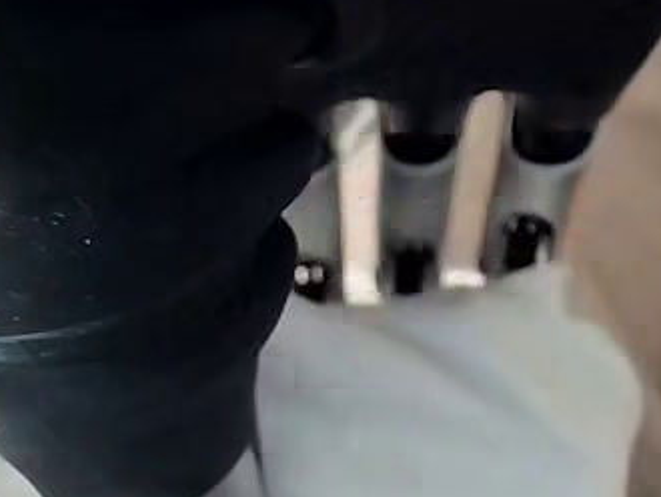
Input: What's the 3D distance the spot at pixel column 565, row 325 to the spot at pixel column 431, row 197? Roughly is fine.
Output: Roughly 4 centimetres.
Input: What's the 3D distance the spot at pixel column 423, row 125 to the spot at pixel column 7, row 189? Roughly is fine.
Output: Roughly 7 centimetres.
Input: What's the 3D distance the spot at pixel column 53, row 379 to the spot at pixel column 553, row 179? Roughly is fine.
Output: Roughly 10 centimetres.
